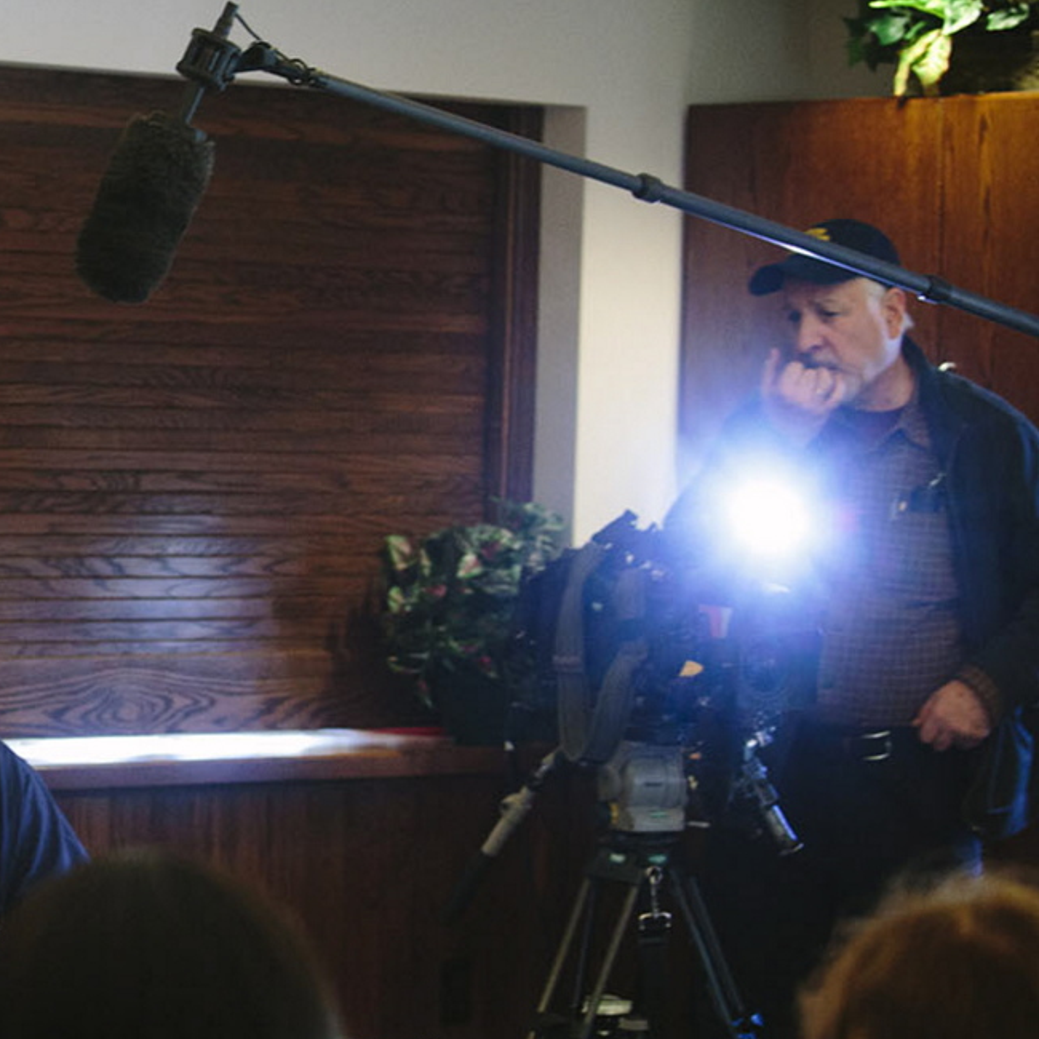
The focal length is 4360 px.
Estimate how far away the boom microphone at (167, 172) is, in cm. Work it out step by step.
Edge pixels: (233, 2), (99, 297)
True size across the view ≈ 40.5 cm
Apparent size = sqrt((233 - 99)^2 + (297 - 2)^2) = 324 px
Depth = focal length * true size / apparent size = 4360 * 40.5 / 324 = 545.0 cm
